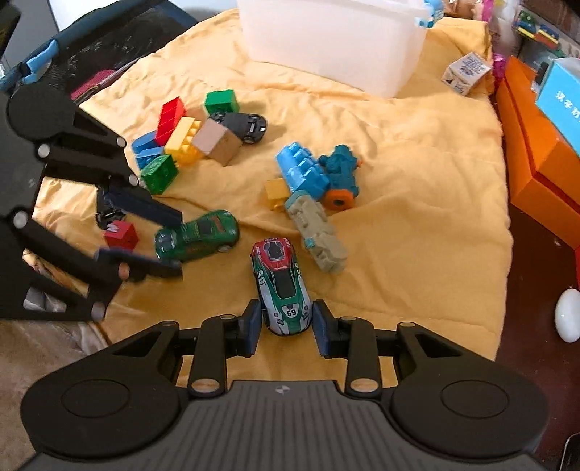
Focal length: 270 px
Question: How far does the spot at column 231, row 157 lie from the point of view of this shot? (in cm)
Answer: About 23.9 centimetres from the camera.

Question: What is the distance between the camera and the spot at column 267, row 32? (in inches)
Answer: I'd estimate 11.5 inches.

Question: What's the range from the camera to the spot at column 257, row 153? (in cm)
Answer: About 24.4 centimetres from the camera.

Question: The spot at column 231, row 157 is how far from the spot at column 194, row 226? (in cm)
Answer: 8.9 centimetres

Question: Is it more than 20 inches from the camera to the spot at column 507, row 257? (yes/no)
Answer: no

